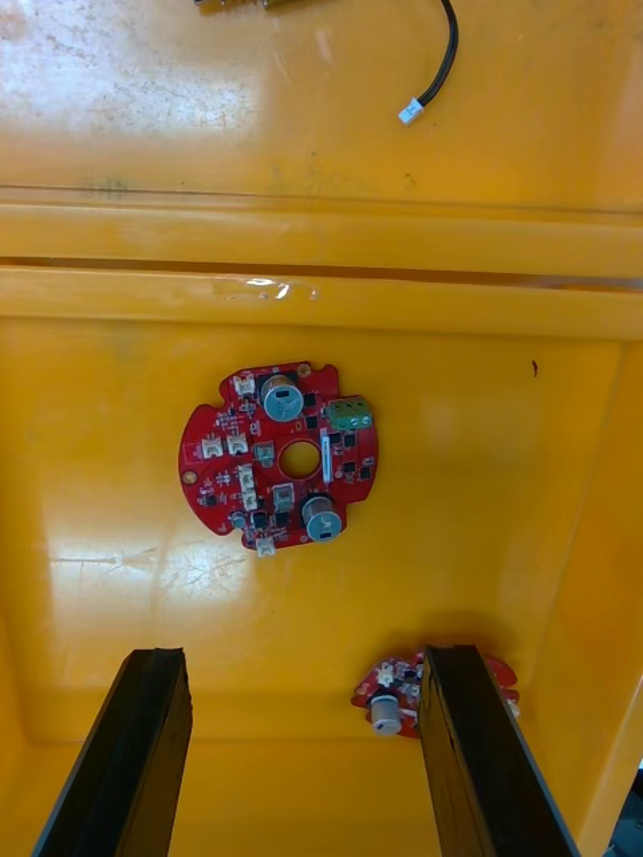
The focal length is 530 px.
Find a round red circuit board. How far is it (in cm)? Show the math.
Pixel: (235, 462)
Edges: (181, 482), (374, 430)
Apparent size = √((374 − 181)² + (482 − 430)²) = 200 px
Real size ≈ 9.0 cm
Distance = focal length × real size ÷ apparent size = 530 × 9.0 ÷ 200 = 23.9 cm
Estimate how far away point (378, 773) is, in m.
0.313
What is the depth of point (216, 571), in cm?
27.3
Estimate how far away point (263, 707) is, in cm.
31.2
